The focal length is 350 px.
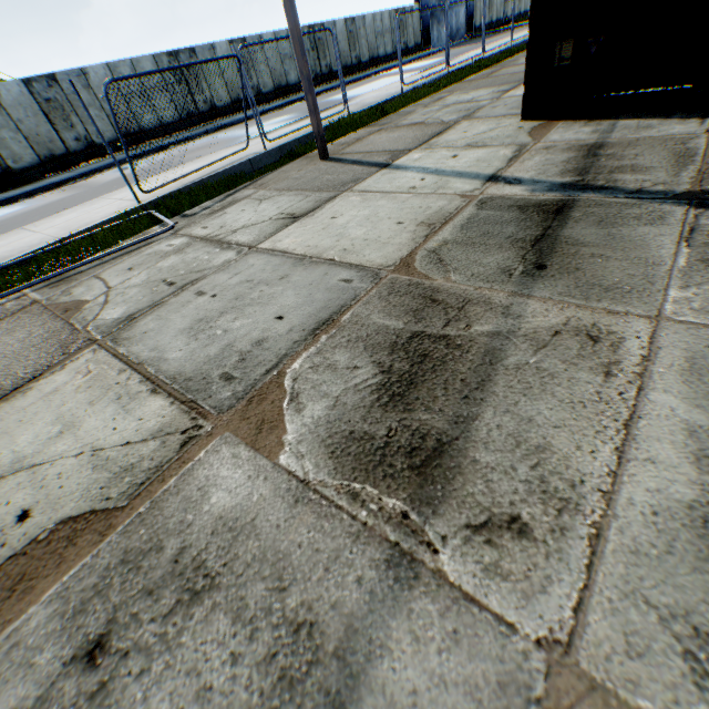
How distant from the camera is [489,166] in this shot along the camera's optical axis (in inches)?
194

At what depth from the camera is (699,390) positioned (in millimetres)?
1746

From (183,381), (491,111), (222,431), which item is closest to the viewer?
(222,431)

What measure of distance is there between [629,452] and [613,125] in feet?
19.1

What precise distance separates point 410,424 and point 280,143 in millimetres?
10692

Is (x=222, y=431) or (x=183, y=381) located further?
(x=183, y=381)

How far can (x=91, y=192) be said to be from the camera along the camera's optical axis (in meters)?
11.7

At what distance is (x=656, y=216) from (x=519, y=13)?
218 feet

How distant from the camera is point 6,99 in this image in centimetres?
1465

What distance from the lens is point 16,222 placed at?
1036cm

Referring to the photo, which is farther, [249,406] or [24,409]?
[24,409]

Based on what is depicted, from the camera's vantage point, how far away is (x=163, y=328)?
332 cm

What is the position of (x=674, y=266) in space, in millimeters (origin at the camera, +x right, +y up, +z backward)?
(2254, 621, -2500)

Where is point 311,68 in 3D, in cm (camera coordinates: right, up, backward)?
(-305, 2049, -2536)

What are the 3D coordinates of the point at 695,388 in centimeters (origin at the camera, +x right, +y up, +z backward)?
(169, -17, -176)

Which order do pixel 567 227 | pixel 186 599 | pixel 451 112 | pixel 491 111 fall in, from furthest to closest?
pixel 451 112 → pixel 491 111 → pixel 567 227 → pixel 186 599

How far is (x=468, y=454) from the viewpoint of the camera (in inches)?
68.4

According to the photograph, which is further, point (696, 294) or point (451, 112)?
point (451, 112)

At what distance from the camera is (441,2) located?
113 ft

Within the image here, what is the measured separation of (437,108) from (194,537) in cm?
1101

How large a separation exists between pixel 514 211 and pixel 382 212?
1537 mm

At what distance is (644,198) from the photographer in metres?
3.33

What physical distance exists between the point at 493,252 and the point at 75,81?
22.2 metres
